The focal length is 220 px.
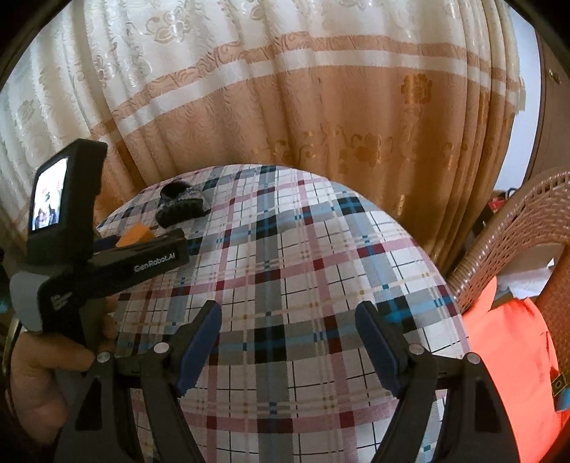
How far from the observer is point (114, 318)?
0.166 metres

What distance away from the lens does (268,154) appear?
33.4cm

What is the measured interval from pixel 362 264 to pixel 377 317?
0.065 meters

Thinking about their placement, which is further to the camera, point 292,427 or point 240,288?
point 240,288

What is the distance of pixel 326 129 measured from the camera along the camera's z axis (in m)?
0.359

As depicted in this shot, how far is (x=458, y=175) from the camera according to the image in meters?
0.367

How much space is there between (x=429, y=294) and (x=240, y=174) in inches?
9.97

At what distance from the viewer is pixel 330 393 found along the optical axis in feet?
0.328

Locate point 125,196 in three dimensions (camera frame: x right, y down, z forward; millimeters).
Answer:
(-364, -111, 386)

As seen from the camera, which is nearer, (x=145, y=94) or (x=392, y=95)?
(x=145, y=94)

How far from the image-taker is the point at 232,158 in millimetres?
345

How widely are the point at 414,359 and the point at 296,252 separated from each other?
0.406 ft

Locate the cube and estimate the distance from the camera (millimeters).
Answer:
(134, 235), 185 millimeters

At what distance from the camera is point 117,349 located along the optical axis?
0.462 feet

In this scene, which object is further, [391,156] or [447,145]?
[391,156]

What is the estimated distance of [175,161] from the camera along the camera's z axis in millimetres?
346

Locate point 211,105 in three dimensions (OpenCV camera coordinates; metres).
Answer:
(-0.122, -0.223, 0.282)

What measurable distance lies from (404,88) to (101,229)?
2.165 ft

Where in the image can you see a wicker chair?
(517, 228)
